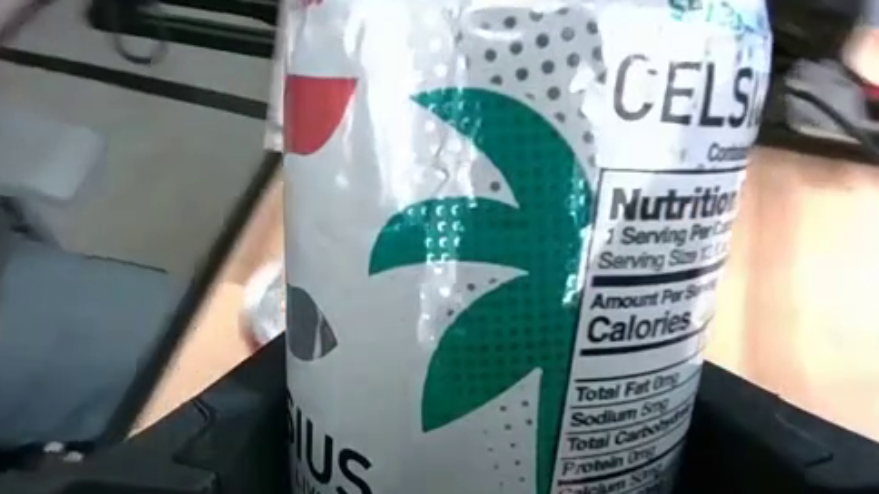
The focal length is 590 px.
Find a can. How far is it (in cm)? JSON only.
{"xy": [529, 71], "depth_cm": 5.5}
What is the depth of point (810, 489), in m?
0.058
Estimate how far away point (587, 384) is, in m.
0.063
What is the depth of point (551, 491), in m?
0.065
